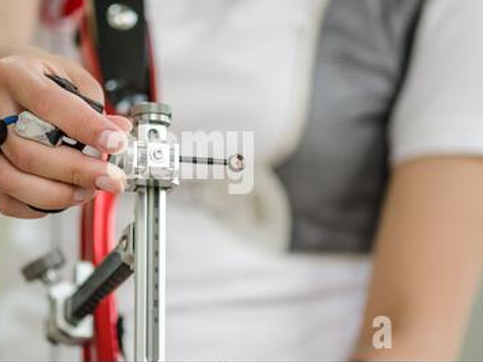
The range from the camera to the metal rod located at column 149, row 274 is 57.9 centimetres.
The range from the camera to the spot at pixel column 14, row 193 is 58.2 centimetres.
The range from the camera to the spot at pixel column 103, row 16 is 75.0 centimetres.
